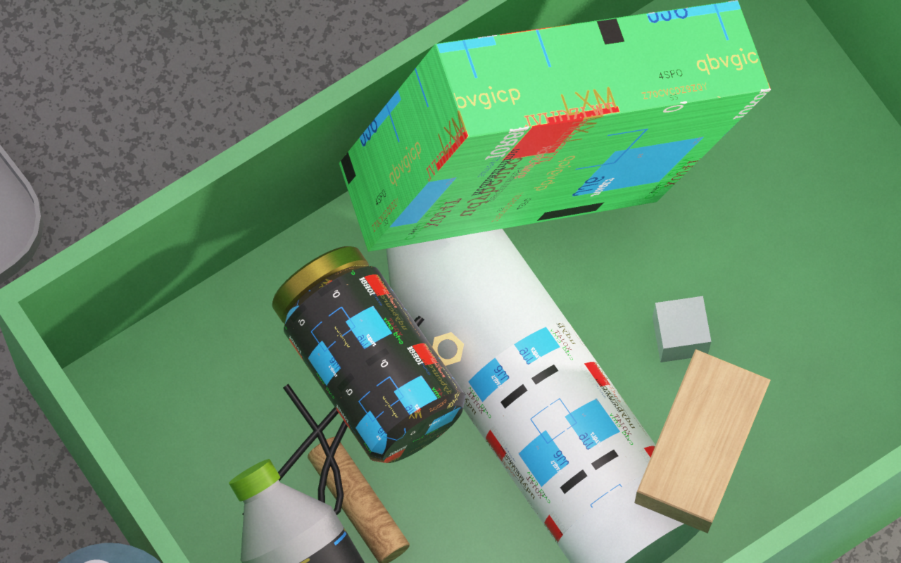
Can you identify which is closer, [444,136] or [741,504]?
[444,136]

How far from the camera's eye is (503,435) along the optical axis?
224.6 centimetres

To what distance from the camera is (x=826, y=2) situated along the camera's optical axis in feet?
7.80

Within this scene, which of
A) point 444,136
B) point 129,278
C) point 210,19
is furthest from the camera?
point 210,19

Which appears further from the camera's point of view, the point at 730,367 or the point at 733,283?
the point at 733,283

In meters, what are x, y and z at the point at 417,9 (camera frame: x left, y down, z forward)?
(0.022, -0.186, 2.413)

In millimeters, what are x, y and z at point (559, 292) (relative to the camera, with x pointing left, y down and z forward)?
(-73, 7, 2347)

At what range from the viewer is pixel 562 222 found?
2363 millimetres

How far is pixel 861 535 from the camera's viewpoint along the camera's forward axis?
2.27 m

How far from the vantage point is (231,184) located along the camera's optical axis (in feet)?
7.28

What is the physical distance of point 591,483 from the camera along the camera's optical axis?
221.8 cm

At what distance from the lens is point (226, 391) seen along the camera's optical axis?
7.627ft

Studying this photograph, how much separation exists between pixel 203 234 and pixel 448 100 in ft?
0.79

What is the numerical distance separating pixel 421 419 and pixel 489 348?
0.295 feet

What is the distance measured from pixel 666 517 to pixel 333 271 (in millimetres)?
259

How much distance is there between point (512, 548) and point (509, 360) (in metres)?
0.13

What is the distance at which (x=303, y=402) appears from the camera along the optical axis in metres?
2.32

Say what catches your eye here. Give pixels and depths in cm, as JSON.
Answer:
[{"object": "jar", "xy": [368, 355], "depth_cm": 218.8}, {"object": "cylinder", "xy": [362, 506], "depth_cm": 227.7}]
